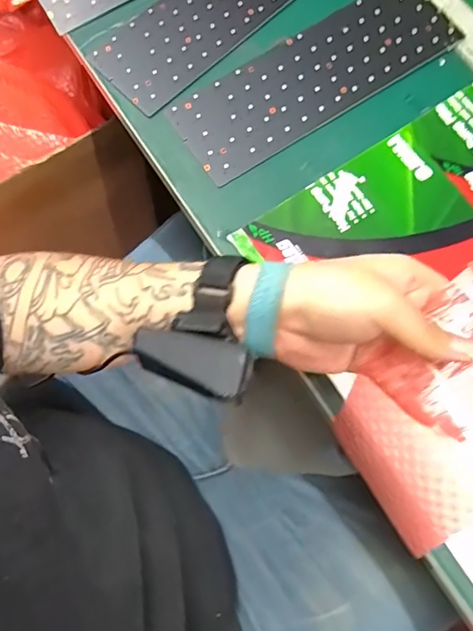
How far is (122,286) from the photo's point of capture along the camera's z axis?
321 millimetres

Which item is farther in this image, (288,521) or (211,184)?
(288,521)

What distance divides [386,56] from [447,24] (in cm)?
7.1

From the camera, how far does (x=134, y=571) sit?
27.4cm

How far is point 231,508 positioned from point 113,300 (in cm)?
27.6

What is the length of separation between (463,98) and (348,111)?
0.348 feet

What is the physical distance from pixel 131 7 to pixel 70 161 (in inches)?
8.51

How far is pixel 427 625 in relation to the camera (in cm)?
52.7

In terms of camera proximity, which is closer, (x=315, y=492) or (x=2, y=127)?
(x=315, y=492)

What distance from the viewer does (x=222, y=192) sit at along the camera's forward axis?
427mm

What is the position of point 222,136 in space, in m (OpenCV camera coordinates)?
(-0.015, -0.165, 0.437)

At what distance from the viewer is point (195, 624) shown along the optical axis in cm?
30.4

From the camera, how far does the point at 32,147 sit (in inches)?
27.08

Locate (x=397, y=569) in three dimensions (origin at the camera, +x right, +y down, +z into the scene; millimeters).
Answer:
(157, 252, 518)

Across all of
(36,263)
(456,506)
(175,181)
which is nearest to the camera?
(456,506)

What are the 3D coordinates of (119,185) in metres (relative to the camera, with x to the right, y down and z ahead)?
(-0.185, -0.205, 0.734)

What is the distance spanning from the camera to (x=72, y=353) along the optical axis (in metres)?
0.332

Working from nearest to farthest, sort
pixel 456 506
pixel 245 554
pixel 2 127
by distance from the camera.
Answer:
pixel 456 506, pixel 245 554, pixel 2 127

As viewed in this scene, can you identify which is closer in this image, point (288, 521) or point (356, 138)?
point (356, 138)

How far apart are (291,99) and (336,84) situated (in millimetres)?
45

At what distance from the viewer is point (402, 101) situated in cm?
45.7

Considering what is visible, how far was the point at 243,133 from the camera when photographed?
0.439 m

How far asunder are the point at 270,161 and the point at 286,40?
0.436 feet
